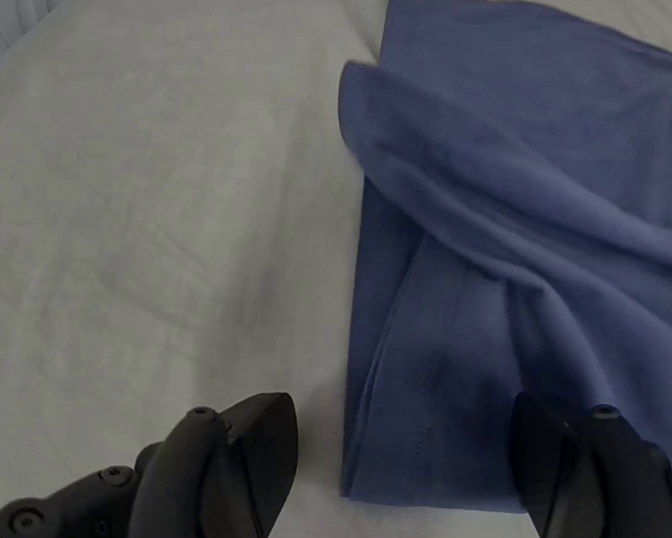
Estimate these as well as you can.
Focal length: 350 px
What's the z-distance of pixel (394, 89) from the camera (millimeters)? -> 172
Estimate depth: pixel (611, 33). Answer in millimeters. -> 181
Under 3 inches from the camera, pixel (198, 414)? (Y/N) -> N
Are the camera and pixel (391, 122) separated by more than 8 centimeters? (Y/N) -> Y
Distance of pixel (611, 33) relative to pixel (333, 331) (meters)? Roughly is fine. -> 0.32
